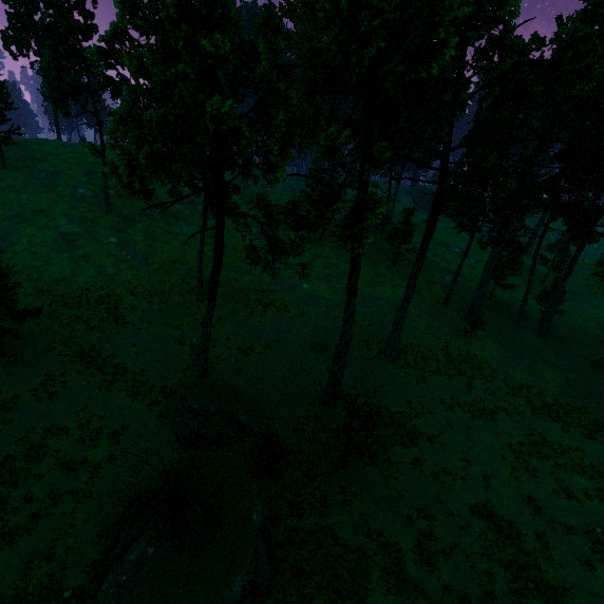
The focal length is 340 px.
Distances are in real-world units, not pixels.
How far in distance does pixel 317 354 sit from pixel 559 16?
113 feet

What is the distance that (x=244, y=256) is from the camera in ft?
151

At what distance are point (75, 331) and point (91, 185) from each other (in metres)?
29.7

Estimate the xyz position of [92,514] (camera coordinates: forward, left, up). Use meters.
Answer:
(15.60, 10.17, -10.31)

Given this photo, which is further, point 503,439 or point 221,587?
point 503,439

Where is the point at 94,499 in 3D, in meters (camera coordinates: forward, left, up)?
(16.26, 10.48, -9.98)

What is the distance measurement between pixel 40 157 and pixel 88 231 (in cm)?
2122

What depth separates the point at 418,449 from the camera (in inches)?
872

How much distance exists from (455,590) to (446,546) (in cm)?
191

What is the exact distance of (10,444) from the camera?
17.5 meters

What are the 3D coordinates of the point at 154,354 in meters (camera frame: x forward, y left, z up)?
(27.53, 12.33, -4.38)

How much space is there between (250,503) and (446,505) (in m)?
11.3

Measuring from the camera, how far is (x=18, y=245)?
3516 cm

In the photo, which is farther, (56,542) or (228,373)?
(228,373)

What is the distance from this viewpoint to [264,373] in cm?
2770

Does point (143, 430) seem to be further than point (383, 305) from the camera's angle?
No

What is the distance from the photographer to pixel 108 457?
18387 mm

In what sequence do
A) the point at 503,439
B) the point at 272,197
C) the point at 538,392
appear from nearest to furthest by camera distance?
the point at 503,439 < the point at 538,392 < the point at 272,197

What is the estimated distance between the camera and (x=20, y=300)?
29751 mm

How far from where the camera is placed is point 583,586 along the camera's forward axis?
1570 centimetres

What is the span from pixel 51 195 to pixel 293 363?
4018 centimetres

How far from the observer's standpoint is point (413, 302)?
43600mm

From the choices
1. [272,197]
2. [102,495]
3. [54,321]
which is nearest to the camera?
[102,495]
